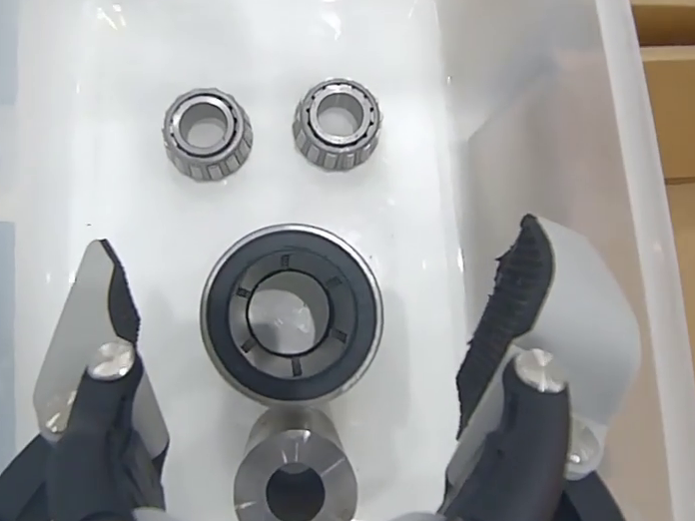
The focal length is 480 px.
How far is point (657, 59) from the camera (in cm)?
14.5
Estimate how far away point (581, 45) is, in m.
0.129
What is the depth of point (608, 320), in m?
0.082
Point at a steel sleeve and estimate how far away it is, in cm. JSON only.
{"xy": [296, 491], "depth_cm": 14.4}
